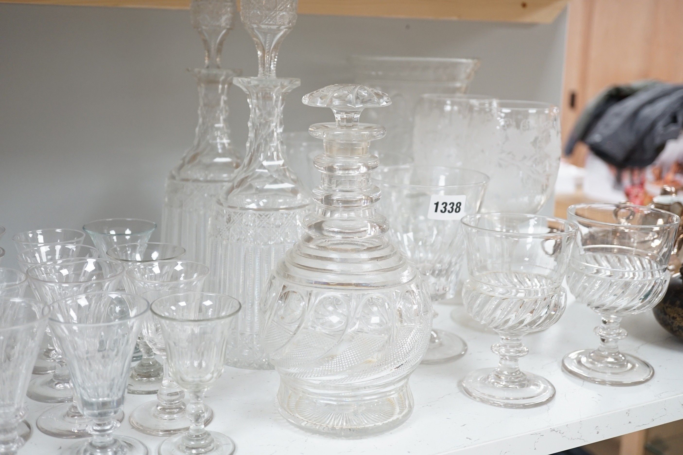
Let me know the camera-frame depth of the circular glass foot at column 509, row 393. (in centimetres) 79.9 centimetres
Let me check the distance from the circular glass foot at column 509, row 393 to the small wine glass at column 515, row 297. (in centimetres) 7.5 centimetres
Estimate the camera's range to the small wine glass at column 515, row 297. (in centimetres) 78.3 centimetres
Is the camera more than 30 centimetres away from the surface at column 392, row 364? yes
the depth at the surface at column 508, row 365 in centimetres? 81.8 centimetres
